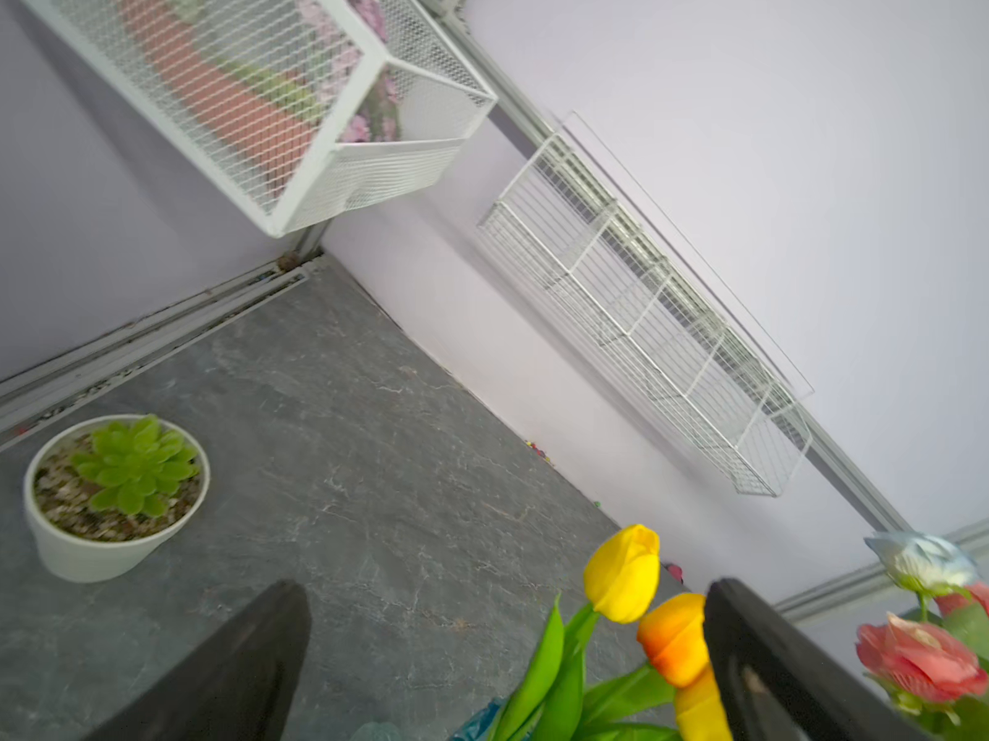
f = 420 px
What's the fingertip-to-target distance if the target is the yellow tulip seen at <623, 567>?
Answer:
roughly 0.128 m
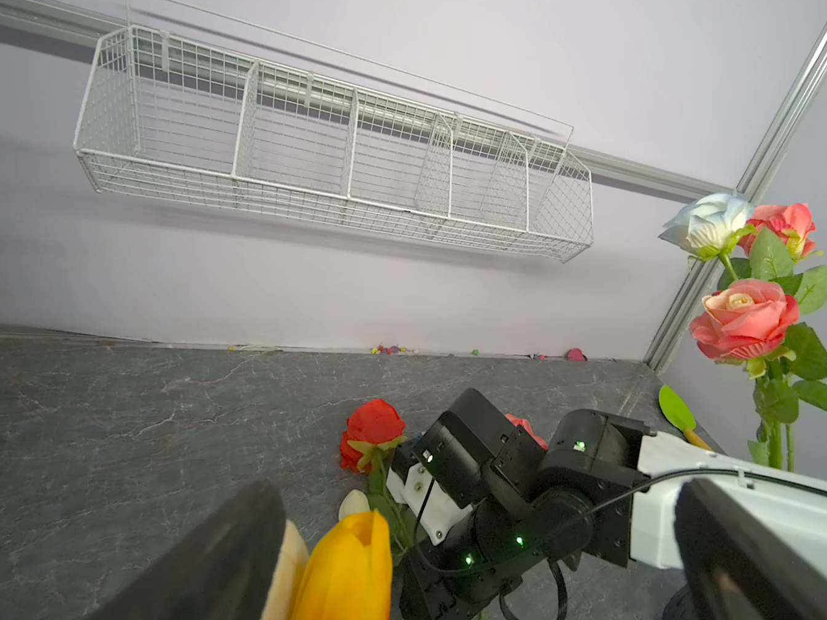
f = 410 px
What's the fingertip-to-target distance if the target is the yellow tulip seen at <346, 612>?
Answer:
roughly 0.059 m
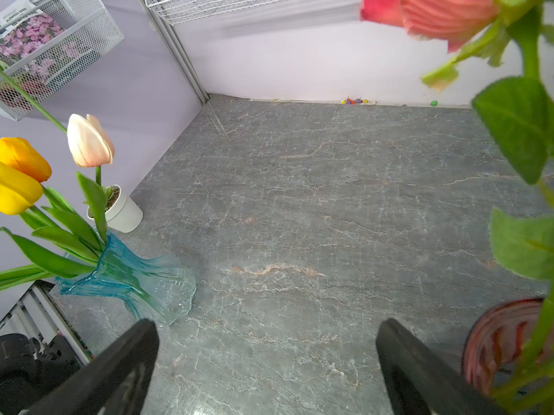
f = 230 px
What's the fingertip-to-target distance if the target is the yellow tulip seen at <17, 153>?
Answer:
roughly 0.266 m
